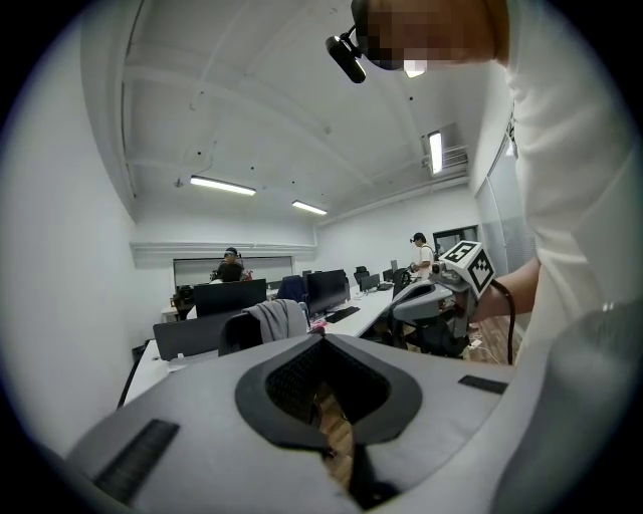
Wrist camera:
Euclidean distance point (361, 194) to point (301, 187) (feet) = 6.6
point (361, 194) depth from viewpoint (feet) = 15.8
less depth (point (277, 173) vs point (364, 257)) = point (277, 173)
